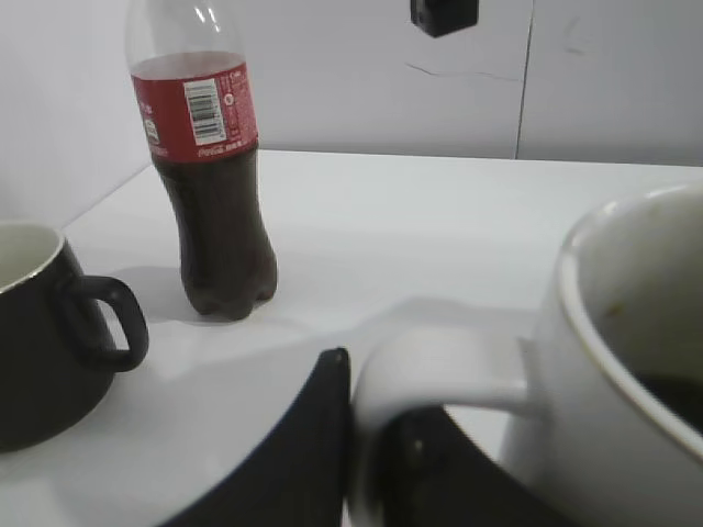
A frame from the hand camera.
Where in the image can you see a handle? <439, 368>
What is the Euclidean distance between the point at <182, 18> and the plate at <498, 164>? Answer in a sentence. I can't find the plate in this picture.
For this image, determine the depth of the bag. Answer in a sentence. I can't tell, because I don't see any bag.
Compared with the point at <497, 390>, is the cola bottle closer to the camera? No.
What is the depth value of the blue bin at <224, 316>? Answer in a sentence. This image doesn't seem to have a blue bin in it.
